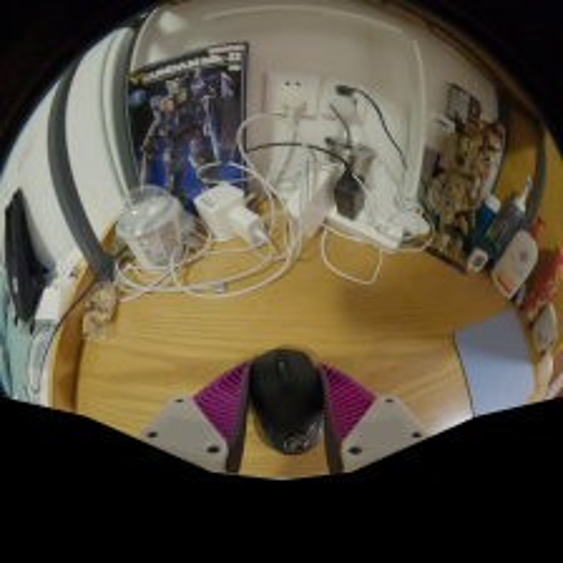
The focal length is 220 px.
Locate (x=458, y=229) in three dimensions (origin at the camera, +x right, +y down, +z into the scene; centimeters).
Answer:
(36.7, -10.5, 33.3)

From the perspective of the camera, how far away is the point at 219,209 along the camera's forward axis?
0.303 m

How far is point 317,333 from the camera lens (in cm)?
25.1

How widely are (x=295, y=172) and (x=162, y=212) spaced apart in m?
0.283

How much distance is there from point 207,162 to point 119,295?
0.826 ft

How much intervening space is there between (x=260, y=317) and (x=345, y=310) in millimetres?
107

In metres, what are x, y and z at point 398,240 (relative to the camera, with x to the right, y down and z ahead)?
(0.185, -0.065, 0.311)

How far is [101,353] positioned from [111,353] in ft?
0.072

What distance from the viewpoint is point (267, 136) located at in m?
0.355

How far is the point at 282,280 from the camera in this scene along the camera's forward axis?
11.71 inches

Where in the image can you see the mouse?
(285, 395)

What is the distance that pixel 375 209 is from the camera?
391 mm

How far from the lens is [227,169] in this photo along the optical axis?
1.058 ft

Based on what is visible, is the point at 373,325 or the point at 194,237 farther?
the point at 194,237

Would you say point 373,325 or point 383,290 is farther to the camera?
point 383,290

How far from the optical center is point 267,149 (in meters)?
0.377

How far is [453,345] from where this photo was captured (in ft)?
0.773

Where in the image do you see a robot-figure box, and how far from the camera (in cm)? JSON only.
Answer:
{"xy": [194, 121], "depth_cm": 24.7}

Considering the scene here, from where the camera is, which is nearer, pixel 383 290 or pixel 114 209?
pixel 383 290
